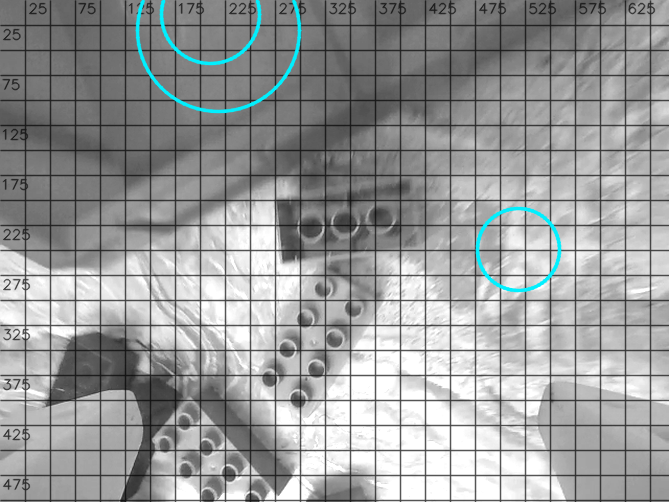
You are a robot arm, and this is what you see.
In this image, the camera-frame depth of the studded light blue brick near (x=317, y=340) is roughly 18.7 cm.
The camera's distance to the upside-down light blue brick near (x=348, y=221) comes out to 18.7 cm.
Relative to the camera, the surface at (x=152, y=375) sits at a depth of 22.6 cm.
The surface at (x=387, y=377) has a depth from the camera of 19.7 cm.
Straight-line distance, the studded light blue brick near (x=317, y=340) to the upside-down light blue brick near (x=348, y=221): 5.6 cm.
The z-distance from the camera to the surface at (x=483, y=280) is 18.9 cm.
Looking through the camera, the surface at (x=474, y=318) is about 18.9 cm away.
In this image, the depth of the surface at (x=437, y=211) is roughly 19.5 cm.
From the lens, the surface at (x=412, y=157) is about 19.9 cm away.
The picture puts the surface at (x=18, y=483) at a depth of 6.0 cm.
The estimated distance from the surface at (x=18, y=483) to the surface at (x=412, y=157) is 18.1 cm.
